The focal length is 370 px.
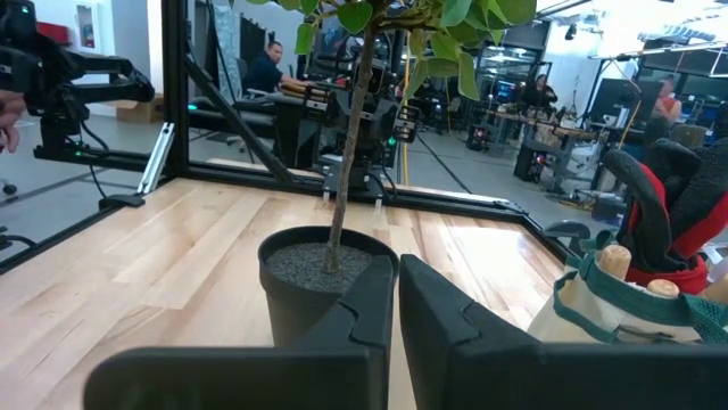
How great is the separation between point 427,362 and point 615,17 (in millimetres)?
6364

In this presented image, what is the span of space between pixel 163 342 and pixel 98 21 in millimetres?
6323

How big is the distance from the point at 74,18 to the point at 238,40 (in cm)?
212.6

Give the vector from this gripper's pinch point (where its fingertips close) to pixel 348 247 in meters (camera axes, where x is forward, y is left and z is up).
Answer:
(0.252, 0.022, -0.021)

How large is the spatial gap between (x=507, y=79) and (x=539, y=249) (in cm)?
563.9

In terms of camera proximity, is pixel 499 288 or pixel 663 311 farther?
pixel 499 288

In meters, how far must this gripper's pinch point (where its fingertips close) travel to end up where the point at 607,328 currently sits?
0.229

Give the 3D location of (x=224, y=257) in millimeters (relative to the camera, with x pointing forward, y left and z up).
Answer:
(475, 176, -66)

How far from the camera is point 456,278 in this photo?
516mm

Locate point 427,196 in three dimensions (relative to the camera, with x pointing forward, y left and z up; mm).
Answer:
(818, -147, 24)

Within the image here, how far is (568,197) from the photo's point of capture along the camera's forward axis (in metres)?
4.582

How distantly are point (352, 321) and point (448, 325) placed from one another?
1.7 cm

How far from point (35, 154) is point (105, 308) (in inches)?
23.15

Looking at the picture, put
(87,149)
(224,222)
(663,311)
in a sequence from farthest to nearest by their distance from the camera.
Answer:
(87,149) → (224,222) → (663,311)

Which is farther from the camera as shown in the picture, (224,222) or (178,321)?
(224,222)

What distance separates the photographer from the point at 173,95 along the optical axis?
683 millimetres

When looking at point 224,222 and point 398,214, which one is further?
point 398,214

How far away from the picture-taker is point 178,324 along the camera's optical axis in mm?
347

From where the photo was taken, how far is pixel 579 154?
4.879 meters

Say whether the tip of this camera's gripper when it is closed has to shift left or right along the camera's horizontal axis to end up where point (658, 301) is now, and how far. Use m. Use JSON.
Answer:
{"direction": "right", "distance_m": 0.182}

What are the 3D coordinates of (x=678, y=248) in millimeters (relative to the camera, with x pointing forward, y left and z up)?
(274, -239, -31)

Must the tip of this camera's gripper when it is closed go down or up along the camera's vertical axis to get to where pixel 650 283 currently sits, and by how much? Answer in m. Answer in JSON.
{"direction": "down", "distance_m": 0.033}

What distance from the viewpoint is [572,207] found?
421.6 centimetres

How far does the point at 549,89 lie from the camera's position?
5.268 metres

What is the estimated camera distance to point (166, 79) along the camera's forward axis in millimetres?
672

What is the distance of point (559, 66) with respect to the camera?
518.5 cm

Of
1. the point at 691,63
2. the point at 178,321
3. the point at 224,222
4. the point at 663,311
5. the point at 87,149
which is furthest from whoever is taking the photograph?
the point at 691,63
